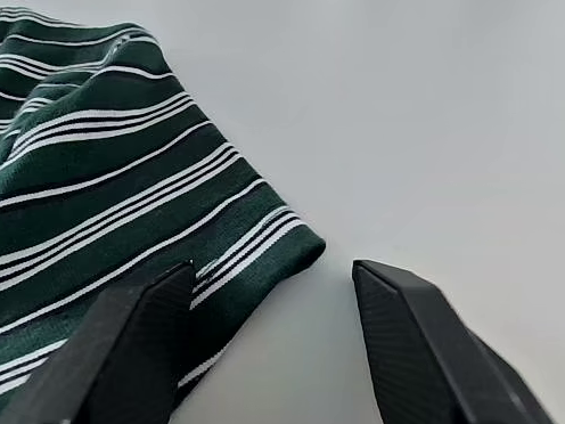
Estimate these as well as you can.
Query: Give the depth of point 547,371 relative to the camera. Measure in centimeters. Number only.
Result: 7.6
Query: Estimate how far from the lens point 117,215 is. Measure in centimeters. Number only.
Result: 10.8
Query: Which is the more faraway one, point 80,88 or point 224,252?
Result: point 80,88
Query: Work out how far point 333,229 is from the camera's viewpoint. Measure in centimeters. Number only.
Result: 10.7
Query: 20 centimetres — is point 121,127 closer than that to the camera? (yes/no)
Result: yes
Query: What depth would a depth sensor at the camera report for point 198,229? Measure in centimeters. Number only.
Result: 10.6
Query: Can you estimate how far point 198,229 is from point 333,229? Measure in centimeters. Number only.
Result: 4.1
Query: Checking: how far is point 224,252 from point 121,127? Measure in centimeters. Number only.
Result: 6.2
